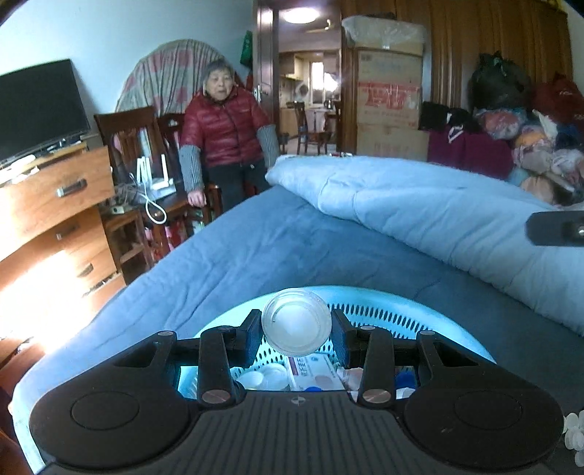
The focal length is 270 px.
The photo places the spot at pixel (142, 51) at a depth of 119 centimetres.
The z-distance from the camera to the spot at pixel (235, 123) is 143 centimetres.
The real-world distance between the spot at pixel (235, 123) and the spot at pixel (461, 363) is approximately 161 centimetres.
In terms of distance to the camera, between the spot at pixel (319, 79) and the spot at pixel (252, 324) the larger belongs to the spot at pixel (319, 79).
